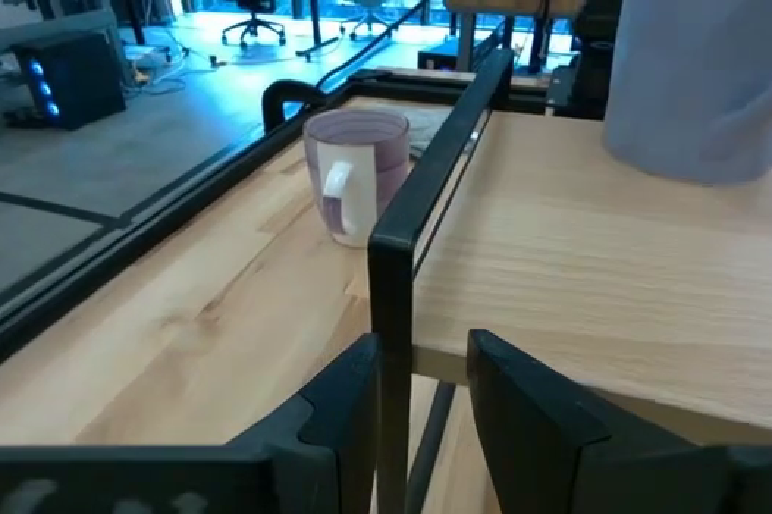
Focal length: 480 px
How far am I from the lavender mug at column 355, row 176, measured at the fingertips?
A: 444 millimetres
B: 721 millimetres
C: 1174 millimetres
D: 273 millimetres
D
